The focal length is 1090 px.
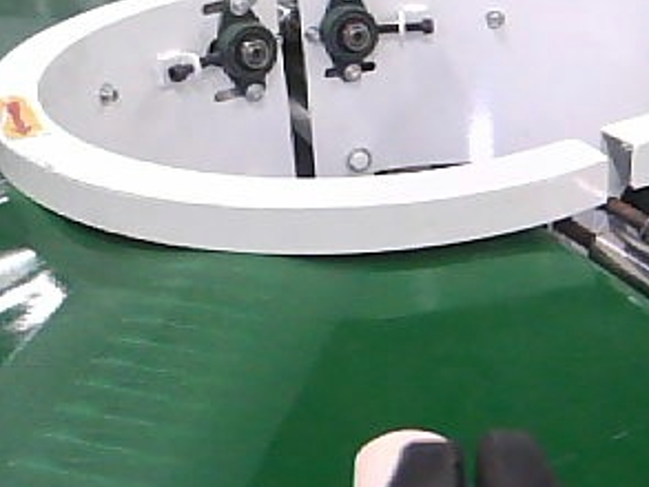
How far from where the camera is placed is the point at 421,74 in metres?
1.17

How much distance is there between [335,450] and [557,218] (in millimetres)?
239

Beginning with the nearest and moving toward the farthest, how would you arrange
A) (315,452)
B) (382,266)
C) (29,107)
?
1. (315,452)
2. (382,266)
3. (29,107)

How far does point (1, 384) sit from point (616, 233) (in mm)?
360

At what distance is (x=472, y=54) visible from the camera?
45.61 inches

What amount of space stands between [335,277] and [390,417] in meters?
0.14

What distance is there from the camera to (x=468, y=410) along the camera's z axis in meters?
0.52

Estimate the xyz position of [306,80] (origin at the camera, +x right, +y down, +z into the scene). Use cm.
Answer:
(-1.7, -17.0, 115.8)

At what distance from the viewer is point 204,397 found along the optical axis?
0.55 meters

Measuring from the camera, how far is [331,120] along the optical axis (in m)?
1.19

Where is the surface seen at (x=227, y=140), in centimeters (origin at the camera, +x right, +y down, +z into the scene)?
(-9.5, -10.3, 111.4)

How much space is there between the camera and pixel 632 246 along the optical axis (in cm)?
64.7

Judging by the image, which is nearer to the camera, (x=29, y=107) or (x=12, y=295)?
(x=12, y=295)

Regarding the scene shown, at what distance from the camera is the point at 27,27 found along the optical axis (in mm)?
1119

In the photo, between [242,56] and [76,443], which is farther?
[242,56]

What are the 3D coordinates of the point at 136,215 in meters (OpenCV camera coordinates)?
(-0.112, -0.017, 0.682)

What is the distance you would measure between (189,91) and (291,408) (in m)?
0.60

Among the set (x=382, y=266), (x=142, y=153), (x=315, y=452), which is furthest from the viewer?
(x=142, y=153)

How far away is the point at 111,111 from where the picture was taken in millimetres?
995

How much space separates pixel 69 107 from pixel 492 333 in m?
0.46

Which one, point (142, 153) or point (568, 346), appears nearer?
point (568, 346)

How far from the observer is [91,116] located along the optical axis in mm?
958

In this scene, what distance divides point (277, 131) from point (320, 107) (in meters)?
0.05
